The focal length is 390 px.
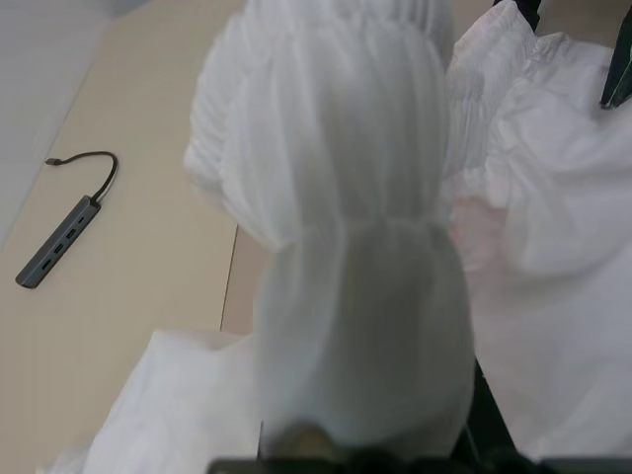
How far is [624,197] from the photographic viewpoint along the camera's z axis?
0.639 feet

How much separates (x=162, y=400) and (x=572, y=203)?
0.232 meters

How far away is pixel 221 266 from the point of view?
12.86 inches

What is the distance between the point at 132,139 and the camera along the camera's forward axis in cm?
51.9

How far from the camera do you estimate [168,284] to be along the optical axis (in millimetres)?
352

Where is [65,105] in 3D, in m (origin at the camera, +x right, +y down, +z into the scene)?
(-0.424, -0.229, 0.664)

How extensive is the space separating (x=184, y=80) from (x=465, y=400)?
0.550m

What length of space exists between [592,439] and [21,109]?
775 mm

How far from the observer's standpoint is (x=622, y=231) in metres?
0.193

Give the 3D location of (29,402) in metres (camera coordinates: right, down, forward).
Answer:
(-0.282, 0.164, 0.384)

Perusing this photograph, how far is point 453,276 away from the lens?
0.083 metres

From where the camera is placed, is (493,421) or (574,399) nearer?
(493,421)

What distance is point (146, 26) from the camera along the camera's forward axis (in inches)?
27.14

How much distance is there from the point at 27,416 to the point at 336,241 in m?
0.446

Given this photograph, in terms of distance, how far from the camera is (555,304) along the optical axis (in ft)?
0.598

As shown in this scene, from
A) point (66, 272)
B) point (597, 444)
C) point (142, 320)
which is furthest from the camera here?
point (66, 272)

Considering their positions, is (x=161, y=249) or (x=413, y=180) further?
(x=161, y=249)

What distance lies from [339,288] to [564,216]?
0.547 feet

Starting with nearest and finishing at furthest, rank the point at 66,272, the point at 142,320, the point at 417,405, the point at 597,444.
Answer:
the point at 417,405
the point at 597,444
the point at 142,320
the point at 66,272

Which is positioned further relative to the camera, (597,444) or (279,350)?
(597,444)

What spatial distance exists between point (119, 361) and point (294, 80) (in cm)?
33.5

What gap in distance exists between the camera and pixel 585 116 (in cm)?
20.6

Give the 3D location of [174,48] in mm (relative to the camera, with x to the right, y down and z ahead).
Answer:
(-209, -287, 585)
